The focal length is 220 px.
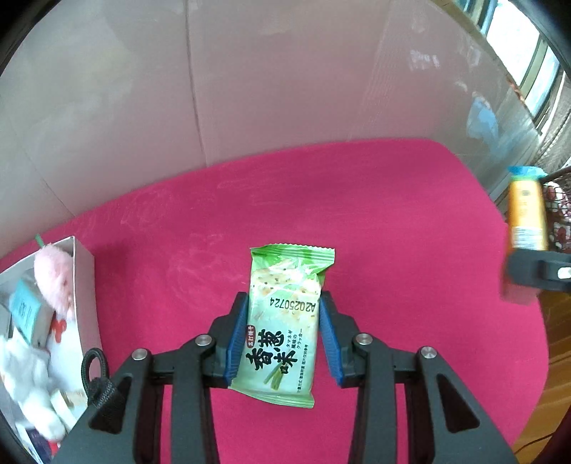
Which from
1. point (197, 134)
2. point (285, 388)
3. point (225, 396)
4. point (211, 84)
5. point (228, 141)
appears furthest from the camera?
point (228, 141)

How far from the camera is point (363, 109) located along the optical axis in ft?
0.820

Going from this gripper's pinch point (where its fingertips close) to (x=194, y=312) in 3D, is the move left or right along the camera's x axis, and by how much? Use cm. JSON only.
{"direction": "left", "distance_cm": 7.6}

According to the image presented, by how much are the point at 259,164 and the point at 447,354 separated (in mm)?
311

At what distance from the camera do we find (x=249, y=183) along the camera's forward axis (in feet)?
0.783

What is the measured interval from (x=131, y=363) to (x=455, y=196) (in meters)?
0.421

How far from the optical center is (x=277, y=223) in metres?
0.218

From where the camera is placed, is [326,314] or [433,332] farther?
[433,332]

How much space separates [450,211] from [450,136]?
0.273 metres

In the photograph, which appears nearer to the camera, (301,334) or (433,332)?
(301,334)

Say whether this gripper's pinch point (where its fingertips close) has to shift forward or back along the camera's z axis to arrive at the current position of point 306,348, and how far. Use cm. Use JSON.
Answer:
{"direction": "back", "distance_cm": 3.0}

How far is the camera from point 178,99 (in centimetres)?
15.9

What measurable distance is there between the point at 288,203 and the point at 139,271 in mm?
168

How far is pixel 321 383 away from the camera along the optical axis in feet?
0.496

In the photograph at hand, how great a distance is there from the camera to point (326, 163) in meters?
0.268

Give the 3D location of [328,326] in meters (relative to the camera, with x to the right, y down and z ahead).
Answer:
(0.020, 0.038, 0.091)

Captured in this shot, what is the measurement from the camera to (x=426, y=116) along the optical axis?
29.3 centimetres

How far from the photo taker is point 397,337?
17.3cm

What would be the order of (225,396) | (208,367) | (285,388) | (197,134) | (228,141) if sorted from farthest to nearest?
(228,141) → (197,134) → (225,396) → (285,388) → (208,367)

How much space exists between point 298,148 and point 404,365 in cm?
27.3

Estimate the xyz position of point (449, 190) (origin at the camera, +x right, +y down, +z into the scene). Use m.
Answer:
(0.273, -0.081, 0.281)

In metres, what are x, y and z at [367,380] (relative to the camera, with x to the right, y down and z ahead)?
(0.027, 0.045, 0.057)

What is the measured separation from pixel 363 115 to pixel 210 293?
29.4cm

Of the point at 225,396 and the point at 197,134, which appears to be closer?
the point at 225,396

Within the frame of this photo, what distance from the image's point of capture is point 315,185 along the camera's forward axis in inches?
9.71

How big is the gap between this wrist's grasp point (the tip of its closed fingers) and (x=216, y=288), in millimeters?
77

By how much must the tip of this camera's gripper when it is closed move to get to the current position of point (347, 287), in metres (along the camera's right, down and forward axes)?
(0.059, 0.009, 0.062)
